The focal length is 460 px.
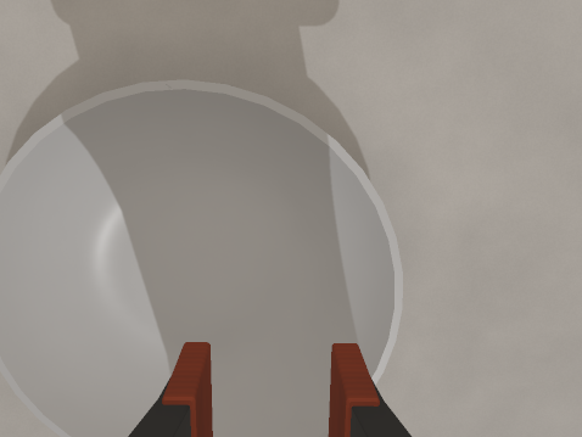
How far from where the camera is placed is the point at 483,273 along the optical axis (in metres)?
0.21

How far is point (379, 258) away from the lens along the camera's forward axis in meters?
0.18

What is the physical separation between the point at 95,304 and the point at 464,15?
19.4 cm

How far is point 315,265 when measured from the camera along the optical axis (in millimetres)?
198

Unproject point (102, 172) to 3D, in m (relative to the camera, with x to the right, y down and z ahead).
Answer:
(-0.074, -0.018, 0.179)

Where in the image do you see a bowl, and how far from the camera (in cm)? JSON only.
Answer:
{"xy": [182, 259], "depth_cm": 19.8}

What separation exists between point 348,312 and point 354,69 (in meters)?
0.10

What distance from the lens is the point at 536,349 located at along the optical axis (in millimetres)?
221

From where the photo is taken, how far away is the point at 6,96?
0.18 metres

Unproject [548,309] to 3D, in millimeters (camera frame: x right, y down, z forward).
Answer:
(118, 42, 217)

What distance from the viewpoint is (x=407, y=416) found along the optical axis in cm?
22.7

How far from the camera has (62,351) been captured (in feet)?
0.62

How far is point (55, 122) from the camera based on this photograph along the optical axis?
0.499 ft

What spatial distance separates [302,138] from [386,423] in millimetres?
105
